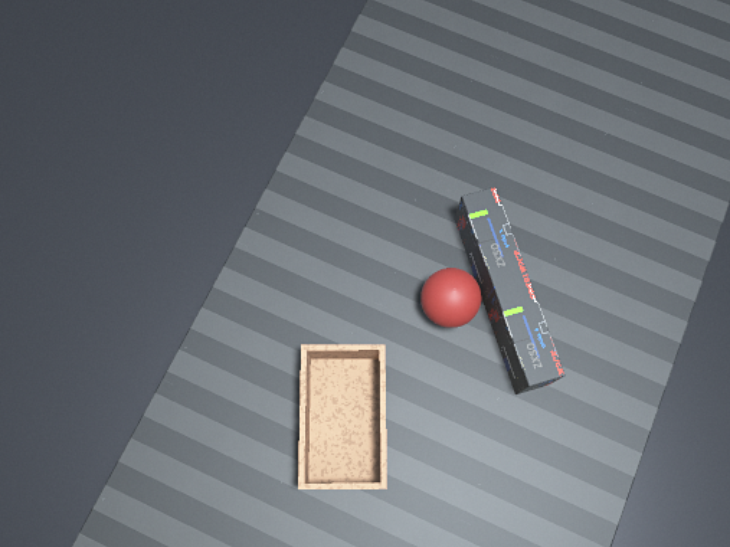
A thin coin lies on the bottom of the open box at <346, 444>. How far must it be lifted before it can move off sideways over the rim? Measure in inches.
2.1 in.
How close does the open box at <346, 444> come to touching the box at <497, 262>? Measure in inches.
5.0 in.
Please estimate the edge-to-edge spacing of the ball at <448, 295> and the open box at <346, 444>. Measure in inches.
2.4 in.
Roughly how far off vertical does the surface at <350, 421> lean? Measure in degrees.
90 degrees.
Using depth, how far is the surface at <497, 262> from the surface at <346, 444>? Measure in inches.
10.0 in.
